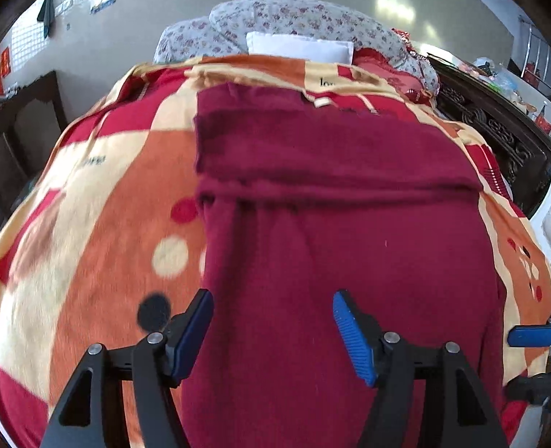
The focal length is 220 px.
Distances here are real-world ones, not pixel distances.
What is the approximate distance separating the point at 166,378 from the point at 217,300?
87mm

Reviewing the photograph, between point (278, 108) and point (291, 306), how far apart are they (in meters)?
0.211

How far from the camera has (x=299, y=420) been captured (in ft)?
0.316

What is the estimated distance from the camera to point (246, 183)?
0.197 meters

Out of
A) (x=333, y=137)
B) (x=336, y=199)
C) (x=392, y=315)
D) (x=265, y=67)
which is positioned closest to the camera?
(x=392, y=315)

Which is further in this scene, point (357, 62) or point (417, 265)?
point (357, 62)

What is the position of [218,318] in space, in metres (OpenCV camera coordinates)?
(-0.038, 0.062, 0.135)

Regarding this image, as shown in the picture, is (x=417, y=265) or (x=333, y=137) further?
(x=333, y=137)

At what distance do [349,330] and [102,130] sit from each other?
1.323 ft

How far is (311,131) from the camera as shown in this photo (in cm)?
23.0

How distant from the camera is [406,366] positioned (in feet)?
0.176

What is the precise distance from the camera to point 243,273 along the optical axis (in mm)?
159

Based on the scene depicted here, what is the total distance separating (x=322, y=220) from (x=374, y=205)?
63 millimetres

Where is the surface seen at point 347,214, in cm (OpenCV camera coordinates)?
(6.8, -0.9, 20.4)

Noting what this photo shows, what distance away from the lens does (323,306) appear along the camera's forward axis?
5.86 inches

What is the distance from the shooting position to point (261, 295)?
151 millimetres

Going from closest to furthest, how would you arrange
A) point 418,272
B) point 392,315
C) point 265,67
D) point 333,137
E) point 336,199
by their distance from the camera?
point 392,315
point 418,272
point 336,199
point 333,137
point 265,67

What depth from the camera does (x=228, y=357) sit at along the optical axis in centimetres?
12.1

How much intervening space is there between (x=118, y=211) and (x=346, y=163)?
238 millimetres

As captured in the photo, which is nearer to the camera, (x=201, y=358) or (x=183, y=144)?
(x=201, y=358)

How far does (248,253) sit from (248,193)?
54 mm

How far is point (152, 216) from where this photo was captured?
0.185 meters

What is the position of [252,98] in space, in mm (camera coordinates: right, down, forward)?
(-29, -162, 255)
